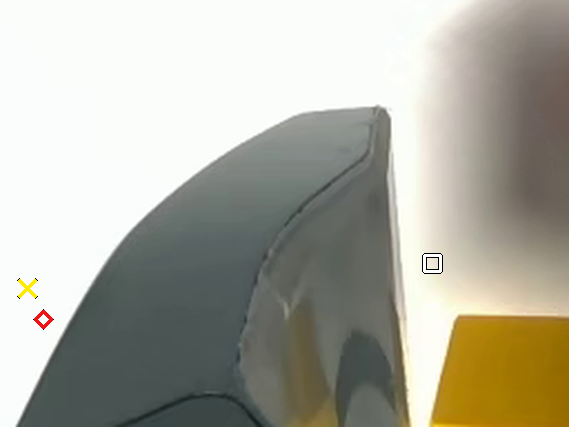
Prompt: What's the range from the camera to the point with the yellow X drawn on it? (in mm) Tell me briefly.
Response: Roughly 278 millimetres from the viewpoint.

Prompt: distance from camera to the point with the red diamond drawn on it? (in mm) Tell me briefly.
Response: Close to 284 millimetres.

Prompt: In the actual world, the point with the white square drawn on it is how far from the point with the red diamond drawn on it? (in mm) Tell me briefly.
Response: Approximately 131 millimetres.

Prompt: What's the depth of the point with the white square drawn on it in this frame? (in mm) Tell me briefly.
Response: Somewhere near 223 millimetres.

